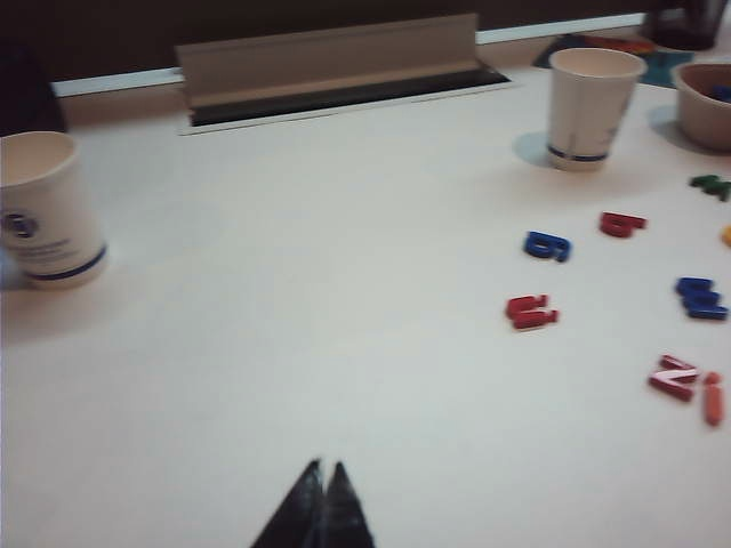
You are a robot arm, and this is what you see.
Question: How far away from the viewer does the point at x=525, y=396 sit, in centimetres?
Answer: 27.6 centimetres

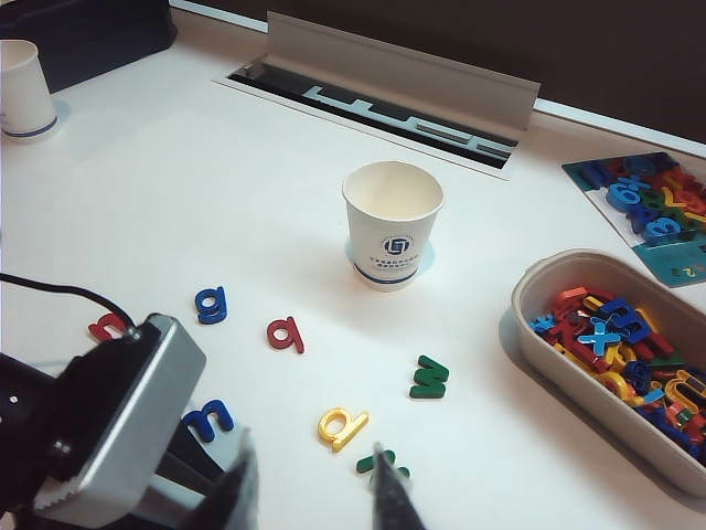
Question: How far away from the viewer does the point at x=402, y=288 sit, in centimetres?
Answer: 41.1 centimetres

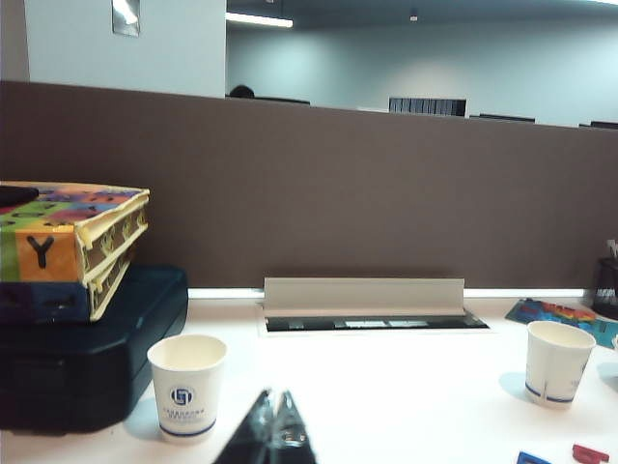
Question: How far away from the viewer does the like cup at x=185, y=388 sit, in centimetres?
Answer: 39.7 centimetres

